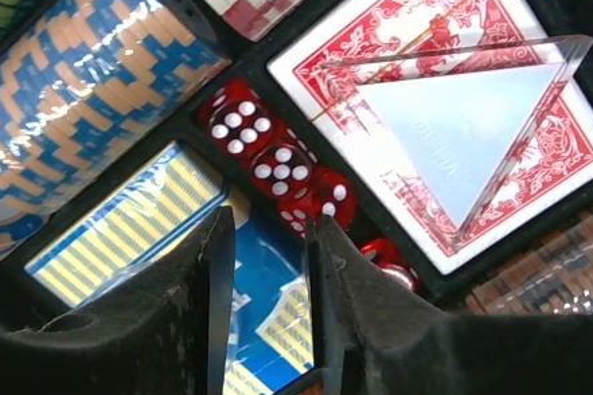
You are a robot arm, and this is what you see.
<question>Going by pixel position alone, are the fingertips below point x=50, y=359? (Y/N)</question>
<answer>N.</answer>
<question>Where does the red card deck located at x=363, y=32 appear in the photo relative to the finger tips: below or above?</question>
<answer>In the photo, the red card deck located at x=363, y=32 is above the finger tips.</answer>
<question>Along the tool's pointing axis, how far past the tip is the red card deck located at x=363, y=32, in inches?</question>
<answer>Approximately 1.4 in.</answer>
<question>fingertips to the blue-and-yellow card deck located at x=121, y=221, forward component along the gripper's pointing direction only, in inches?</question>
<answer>0.2 in forward.</answer>
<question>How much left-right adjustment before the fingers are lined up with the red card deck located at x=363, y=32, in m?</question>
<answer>0.025 m right or so.</answer>
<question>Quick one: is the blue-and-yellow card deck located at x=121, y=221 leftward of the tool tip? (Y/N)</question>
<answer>Y</answer>
